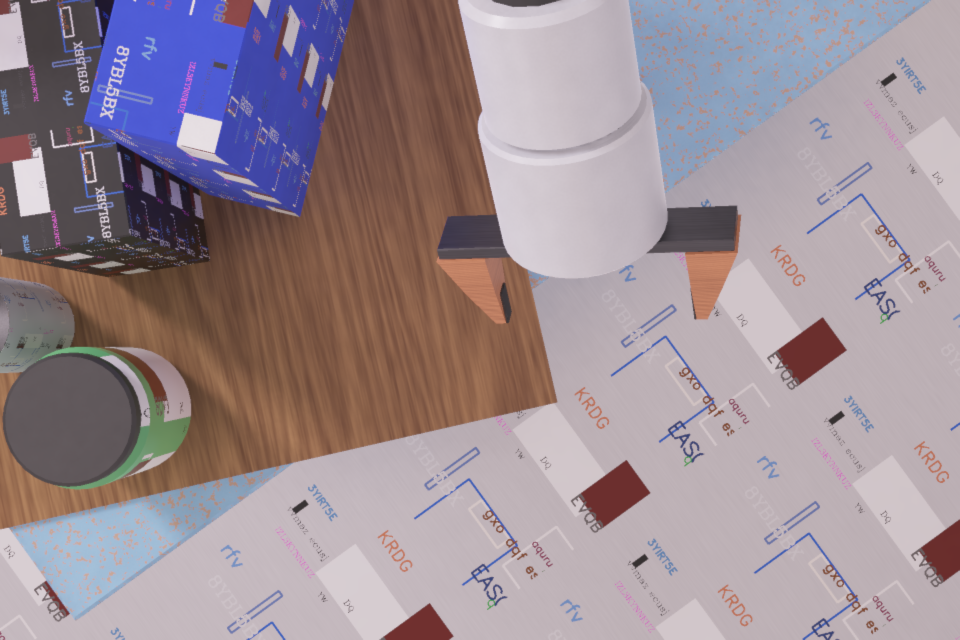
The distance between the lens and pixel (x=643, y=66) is 36.1 inches.
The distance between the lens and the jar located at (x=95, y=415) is 30.5 inches.
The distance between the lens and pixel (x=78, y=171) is 27.9 inches.
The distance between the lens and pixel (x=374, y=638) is 70.6 inches.
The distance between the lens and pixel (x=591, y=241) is 23.9 inches.
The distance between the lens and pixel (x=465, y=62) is 36.0 inches.
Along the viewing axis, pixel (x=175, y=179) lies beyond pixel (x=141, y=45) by 8.5 inches.
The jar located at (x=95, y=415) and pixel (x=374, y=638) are 42.2 inches apart.
